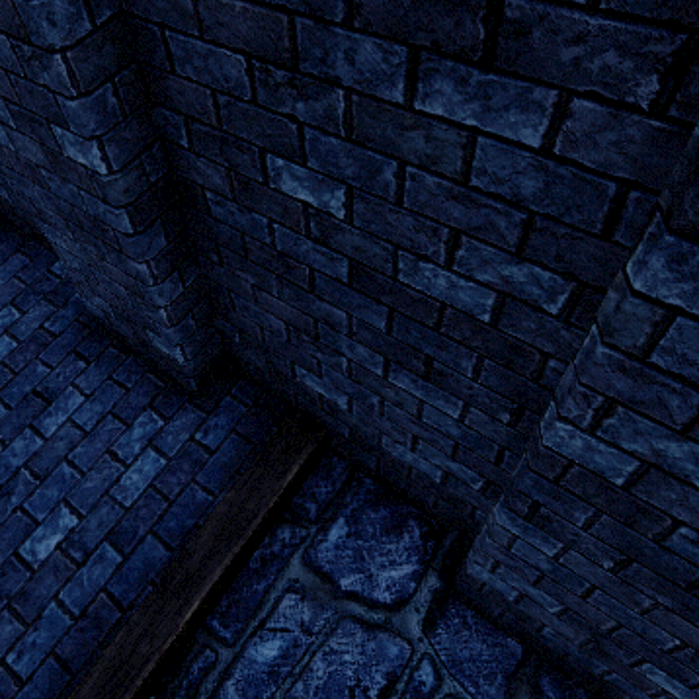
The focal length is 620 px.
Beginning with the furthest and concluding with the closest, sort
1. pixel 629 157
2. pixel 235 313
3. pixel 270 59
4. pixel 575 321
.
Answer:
1. pixel 235 313
2. pixel 575 321
3. pixel 270 59
4. pixel 629 157

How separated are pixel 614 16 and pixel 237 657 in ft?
11.3

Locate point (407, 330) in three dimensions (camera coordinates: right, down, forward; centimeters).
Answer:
(21, -9, 253)

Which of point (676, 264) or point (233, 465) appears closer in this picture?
point (676, 264)

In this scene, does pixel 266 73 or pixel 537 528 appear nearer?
pixel 266 73

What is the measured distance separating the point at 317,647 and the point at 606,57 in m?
3.25

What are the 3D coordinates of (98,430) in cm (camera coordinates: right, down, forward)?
(-162, 51, 388)

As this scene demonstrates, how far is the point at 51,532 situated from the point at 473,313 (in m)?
2.79

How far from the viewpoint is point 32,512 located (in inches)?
142

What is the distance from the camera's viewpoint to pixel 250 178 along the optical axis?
7.63 ft

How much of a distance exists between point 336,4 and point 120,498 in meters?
3.07

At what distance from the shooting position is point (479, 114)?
1571 mm

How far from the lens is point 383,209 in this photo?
6.71 ft

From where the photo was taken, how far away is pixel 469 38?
4.67 feet

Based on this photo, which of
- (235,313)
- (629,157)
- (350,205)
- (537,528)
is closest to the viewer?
(629,157)

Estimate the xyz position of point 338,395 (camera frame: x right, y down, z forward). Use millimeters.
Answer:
(-81, 228, 3399)

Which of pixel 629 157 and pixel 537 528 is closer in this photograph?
pixel 629 157

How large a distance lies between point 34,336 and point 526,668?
11.9ft

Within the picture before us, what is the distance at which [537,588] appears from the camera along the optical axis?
9.49ft

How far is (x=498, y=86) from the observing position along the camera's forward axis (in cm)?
148

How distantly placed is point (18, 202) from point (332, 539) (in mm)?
3202

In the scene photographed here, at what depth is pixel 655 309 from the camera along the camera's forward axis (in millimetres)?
1358

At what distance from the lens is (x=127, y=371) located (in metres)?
4.10
